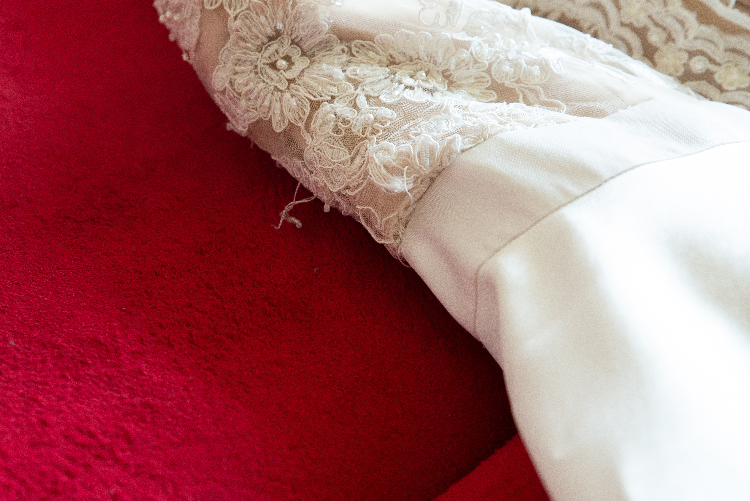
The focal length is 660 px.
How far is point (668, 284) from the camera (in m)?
0.205
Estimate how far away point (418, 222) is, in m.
0.238
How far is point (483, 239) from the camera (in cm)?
22.1
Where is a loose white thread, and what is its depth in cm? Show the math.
Pixel: (289, 208)
Opposite edges: (277, 229), (301, 183)
Apparent size = √((301 - 277)² + (229 - 183)²) = 52 px
Physical size ≈ 2.2 cm
Depth = focal length × physical size / apparent size = 660 × 2.2 / 52 = 27.9 cm
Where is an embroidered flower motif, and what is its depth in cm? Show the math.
Pixel: (417, 67)
Opposite edges: (349, 60), (489, 78)
Apparent size = √((489 - 349)² + (78 - 60)²) = 141 px
Physical size ≈ 5.5 cm
Depth = focal length × physical size / apparent size = 660 × 5.5 / 141 = 25.7 cm
